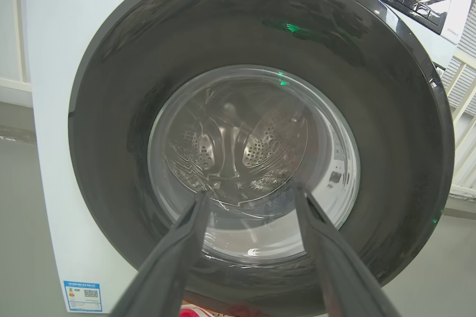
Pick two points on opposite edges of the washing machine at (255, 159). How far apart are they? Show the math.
Physical size ≈ 50.5 cm
Edge pixels: (39, 159), (452, 159)
Apparent size = 452 - 39 = 413 px
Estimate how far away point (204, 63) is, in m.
0.26
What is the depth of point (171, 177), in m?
0.35
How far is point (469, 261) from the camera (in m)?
1.04
